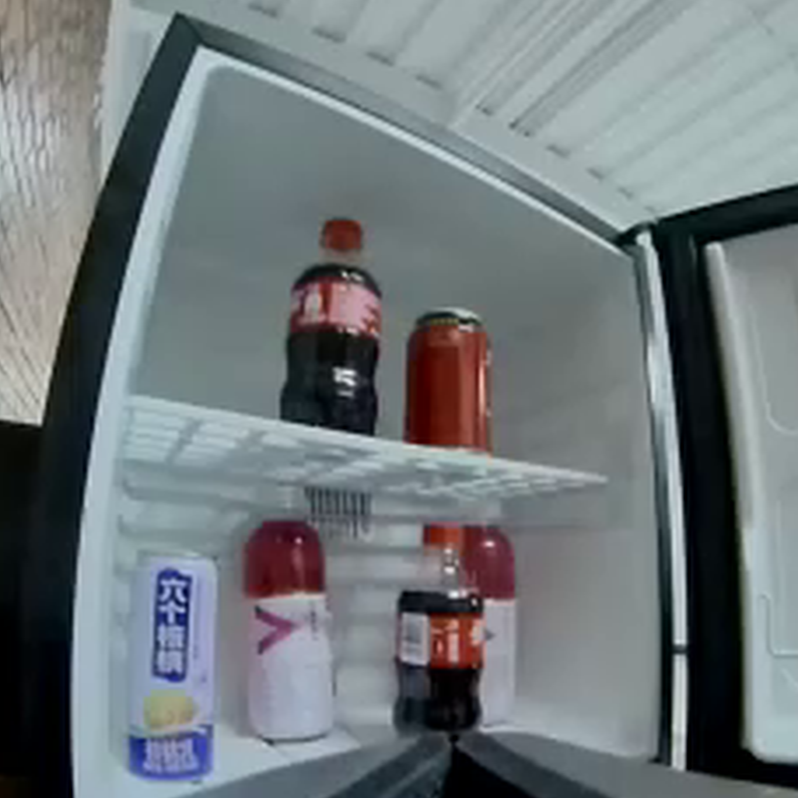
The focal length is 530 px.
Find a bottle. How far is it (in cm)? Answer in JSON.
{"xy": [334, 337], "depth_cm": 31.9}
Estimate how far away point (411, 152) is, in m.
0.320
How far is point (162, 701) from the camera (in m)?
0.257
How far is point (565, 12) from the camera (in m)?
1.470
